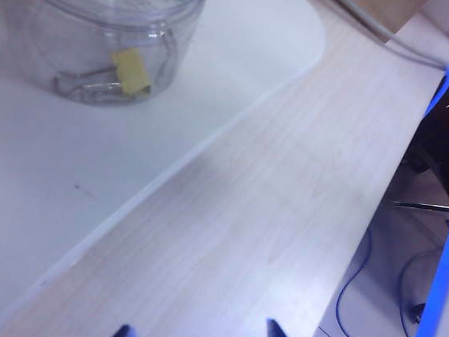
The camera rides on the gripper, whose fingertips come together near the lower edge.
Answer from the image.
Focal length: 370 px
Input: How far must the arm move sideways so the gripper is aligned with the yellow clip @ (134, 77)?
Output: Left: 5.4 centimeters
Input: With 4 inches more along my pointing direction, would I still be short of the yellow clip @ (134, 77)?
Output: Yes
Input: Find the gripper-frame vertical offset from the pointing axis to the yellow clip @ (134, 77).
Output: Up: 2.9 centimeters
